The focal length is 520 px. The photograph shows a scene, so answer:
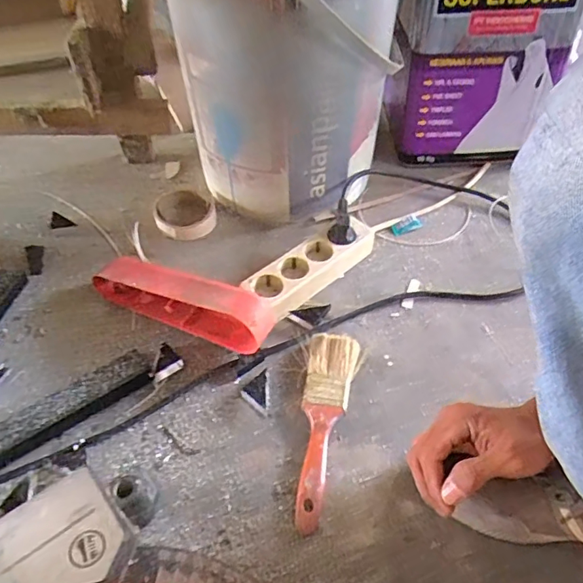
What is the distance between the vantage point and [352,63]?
60.7 cm

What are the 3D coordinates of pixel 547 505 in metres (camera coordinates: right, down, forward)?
(0.219, 0.182, 0.437)

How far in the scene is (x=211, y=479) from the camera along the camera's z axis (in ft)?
1.71

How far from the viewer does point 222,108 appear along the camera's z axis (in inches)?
25.13

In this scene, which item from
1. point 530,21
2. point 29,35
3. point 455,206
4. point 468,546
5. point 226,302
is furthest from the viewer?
point 29,35

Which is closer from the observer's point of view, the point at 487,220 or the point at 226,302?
the point at 226,302

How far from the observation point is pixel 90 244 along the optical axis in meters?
0.74

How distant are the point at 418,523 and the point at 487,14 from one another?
62.1cm

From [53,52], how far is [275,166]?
715mm

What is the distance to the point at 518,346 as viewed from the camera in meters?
0.62

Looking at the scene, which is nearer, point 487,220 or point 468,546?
point 468,546

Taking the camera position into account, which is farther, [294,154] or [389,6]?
[294,154]

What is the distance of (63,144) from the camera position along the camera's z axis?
829 mm

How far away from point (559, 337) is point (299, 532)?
316 mm

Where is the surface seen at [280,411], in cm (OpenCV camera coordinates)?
(-1.2, 13.0, 56.7)

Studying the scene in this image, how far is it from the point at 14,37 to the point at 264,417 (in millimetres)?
956

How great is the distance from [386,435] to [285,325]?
7.12 inches

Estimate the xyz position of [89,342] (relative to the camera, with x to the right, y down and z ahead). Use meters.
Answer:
(-0.243, 0.061, 0.634)

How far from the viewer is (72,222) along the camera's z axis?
0.77 m

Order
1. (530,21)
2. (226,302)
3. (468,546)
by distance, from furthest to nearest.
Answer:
1. (530,21)
2. (226,302)
3. (468,546)

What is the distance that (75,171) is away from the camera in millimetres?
843

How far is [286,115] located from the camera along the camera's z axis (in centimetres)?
63.7

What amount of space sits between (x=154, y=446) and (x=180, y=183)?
459mm
